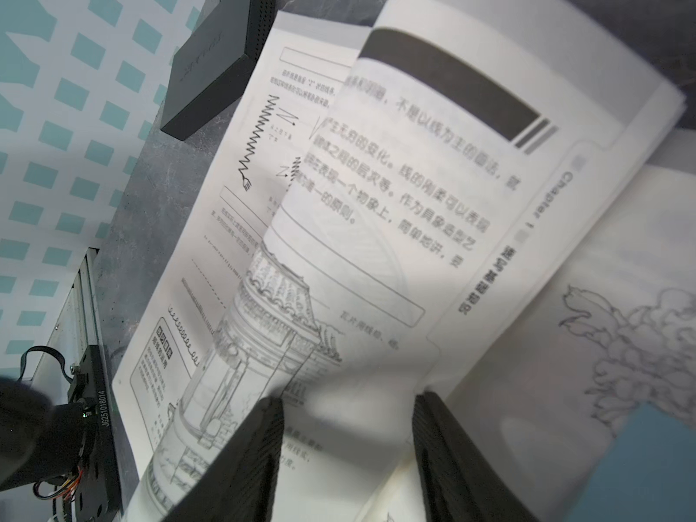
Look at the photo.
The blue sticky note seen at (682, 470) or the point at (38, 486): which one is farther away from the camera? the point at (38, 486)
